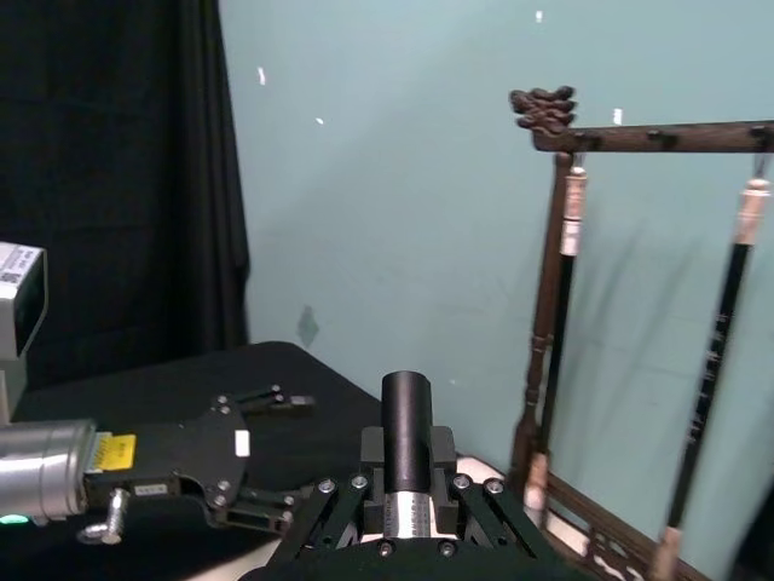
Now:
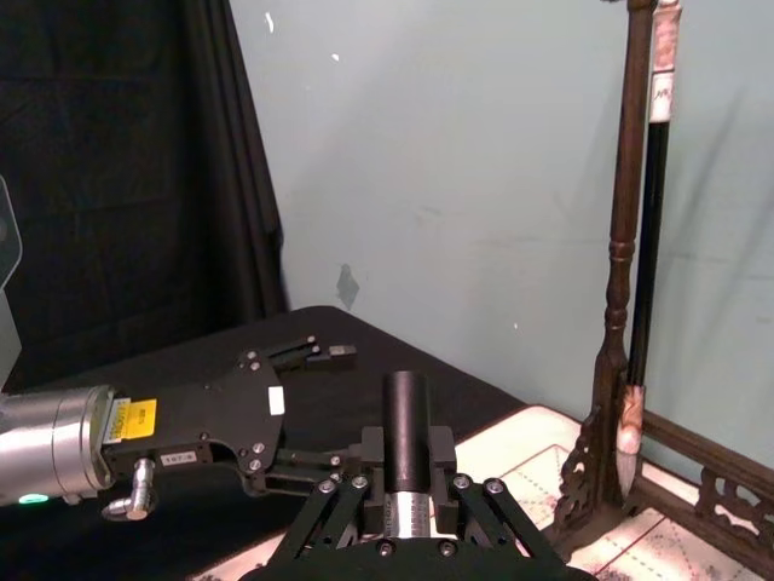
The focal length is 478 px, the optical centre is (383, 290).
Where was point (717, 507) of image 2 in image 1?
[597, 558]
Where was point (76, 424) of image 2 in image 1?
[64, 454]
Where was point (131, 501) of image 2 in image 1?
[107, 526]
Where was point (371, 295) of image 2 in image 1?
[330, 337]
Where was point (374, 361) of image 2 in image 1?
[327, 402]
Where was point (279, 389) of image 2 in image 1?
[245, 433]
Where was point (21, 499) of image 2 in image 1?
[2, 519]
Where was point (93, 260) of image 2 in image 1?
[60, 278]
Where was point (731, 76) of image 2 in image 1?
[635, 209]
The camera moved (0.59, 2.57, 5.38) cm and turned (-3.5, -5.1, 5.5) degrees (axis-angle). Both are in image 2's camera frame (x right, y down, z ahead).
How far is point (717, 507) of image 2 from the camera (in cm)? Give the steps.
Same point in image 1: (597, 558)
Lens distortion: small
Corrected for the turn = (597, 558) rotated by (3.5, 5.1, -5.5) degrees = (667, 509)
Disparity in x = 667 - 717 = -50 px
Pixels from centre = 667 - 383 = 284 px
Depth = (focal length * move right - pixels from centre * move ahead) / disparity = (478 * 0.59 - 284 * 5.38) / (-50) = (282.02 - 1527.92) / (-50) = -1245.9 / (-50) = 24.9 cm
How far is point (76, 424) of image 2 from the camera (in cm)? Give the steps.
Same point in image 1: (64, 454)
Lens distortion: small
Corrected for the turn = (64, 454) rotated by (3.5, 5.1, -5.5) degrees = (142, 440)
Disparity in x = 142 - 76 = 66 px
Pixels from centre = 142 - 383 = -241 px
Depth = (focal length * move right - pixels from centre * move ahead) / disparity = (478 * 0.59 - (-241) * 5.38) / 66 = (282.02 - (-1296.58)) / 66 = 1578.6 / 66 = 23.9 cm
